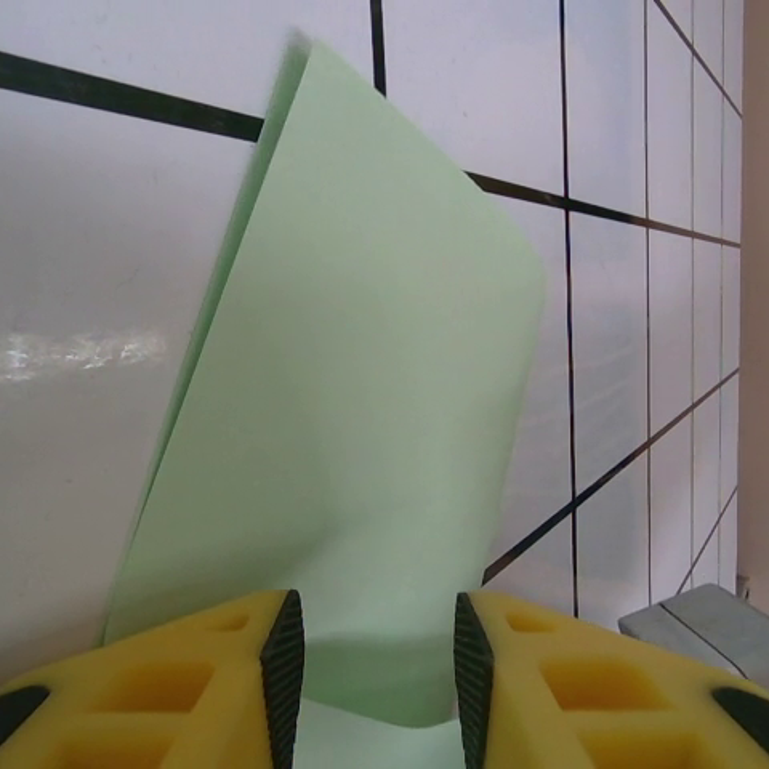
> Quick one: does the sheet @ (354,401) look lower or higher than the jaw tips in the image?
higher
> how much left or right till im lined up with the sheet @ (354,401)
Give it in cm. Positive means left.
0.4
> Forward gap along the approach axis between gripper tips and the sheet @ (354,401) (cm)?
3.7
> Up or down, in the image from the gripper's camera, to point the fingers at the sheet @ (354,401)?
up
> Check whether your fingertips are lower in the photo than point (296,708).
no
